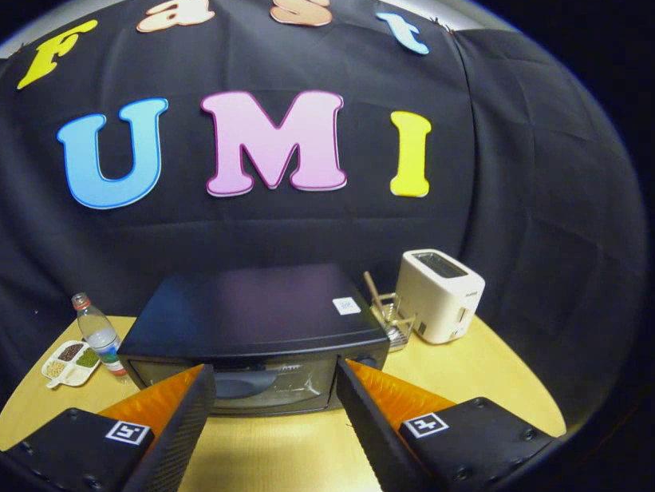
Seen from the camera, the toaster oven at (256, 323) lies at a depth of 277 mm.
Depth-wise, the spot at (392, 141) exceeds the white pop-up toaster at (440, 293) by 234 mm.
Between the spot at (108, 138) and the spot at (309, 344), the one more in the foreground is the spot at (309, 344).
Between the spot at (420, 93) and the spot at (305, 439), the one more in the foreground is the spot at (305, 439).
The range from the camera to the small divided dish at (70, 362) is 274 mm.
